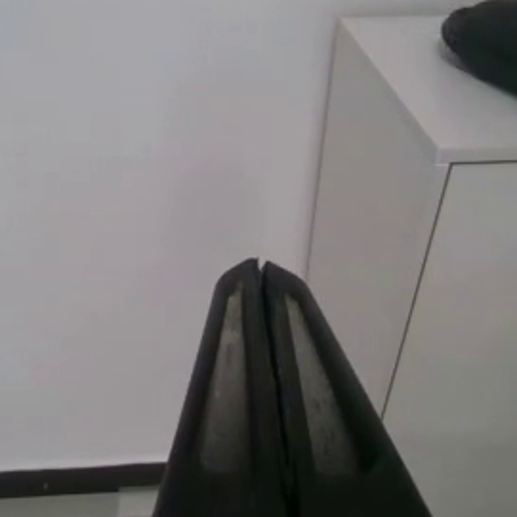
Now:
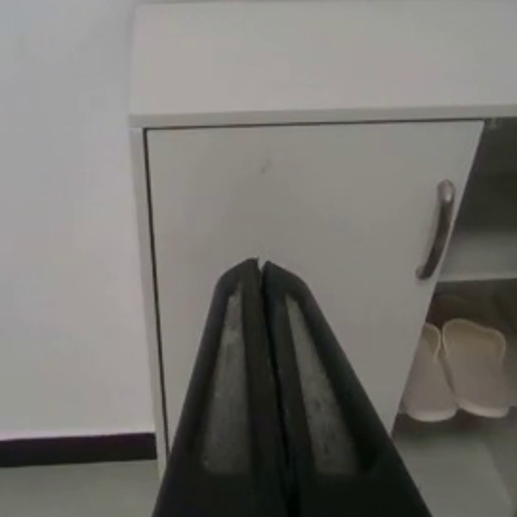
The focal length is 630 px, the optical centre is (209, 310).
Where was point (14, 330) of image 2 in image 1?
[148, 355]
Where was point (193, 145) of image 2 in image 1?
[498, 181]
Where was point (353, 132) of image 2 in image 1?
out of view
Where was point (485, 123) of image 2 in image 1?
out of view
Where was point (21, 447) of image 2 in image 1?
[138, 472]
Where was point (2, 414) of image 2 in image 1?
[122, 439]
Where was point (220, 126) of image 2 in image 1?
out of view
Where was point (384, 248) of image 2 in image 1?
out of view
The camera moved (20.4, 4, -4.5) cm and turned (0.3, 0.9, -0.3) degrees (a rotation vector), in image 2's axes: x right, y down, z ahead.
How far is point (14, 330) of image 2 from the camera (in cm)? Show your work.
Match in image 1: (148, 355)
Lens distortion: small
Corrected for the turn = (148, 355) rotated by (-0.3, -0.9, 0.3) degrees = (138, 358)
Disparity in x = 138 − 14 = 124 px
Pixels from centre = 138 − 209 = -71 px
Depth = (focal length × move right − pixels from centre × move ahead) ÷ disparity = (630 × 20.4 − (-71) × (-4.5)) ÷ 124 = (12852 − 319.5) ÷ 124 = 12532.5 ÷ 124 = 101.1 cm
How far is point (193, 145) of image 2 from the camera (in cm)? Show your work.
Match in image 1: (498, 181)
Lens distortion: small
Corrected for the turn = (498, 181) rotated by (-0.3, -0.9, 0.3) degrees = (486, 187)
Disparity in x = 486 − 193 = 293 px
Pixels from centre = 486 − 209 = 277 px
Depth = (focal length × move right − pixels from centre × move ahead) ÷ disparity = (630 × 20.4 − 277 × (-4.5)) ÷ 293 = (12852 − (-1246.5)) ÷ 293 = 14098.5 ÷ 293 = 48.1 cm
